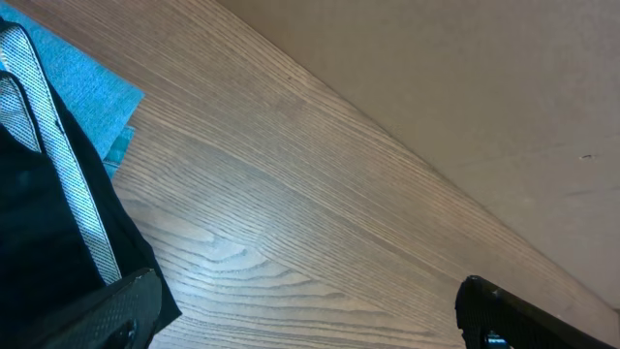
the depth at the grey woven strip @ (71, 184)? (in centimetres) Roughly is fine. Answer in JSON. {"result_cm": 23}
Find the distance between the point at (369, 178) and the camera. (in centimetres) Roughly is fine. Answer in JSON. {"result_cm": 47}
Compute the depth of the point at (101, 251) in camera coordinates. (in centimetres) Roughly is fine. Answer in JSON. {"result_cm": 23}
Q: distance between the grey woven strip @ (71, 184) and the point at (33, 247)? (in centimetres) Roughly is fine. Answer in JSON. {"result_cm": 5}
